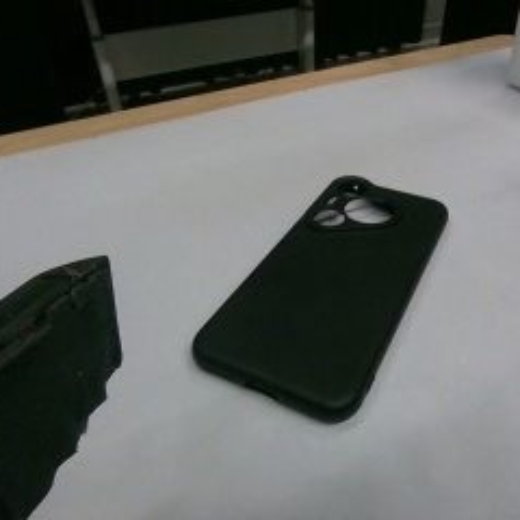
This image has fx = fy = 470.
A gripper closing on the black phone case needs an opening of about 7.5 cm.
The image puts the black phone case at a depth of 20.1 cm.
